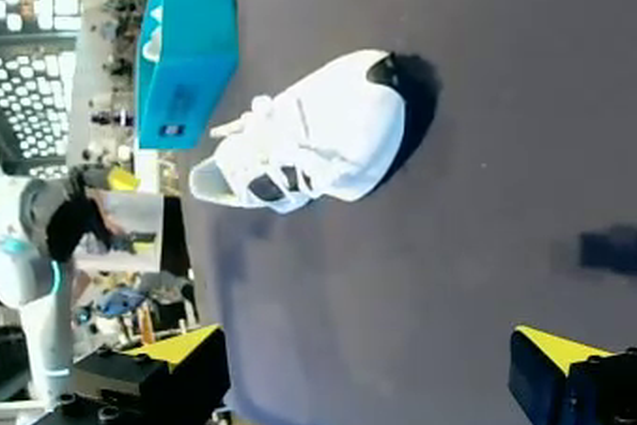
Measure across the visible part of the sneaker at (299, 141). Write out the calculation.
True size ~ 9.8 cm
Endpoints: (277, 94), (326, 196)
Apparent size = sqrt((326 - 277)**2 + (196 - 94)**2) = 113 px
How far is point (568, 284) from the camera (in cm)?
21.7
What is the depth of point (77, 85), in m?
5.463
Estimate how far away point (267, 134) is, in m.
0.329
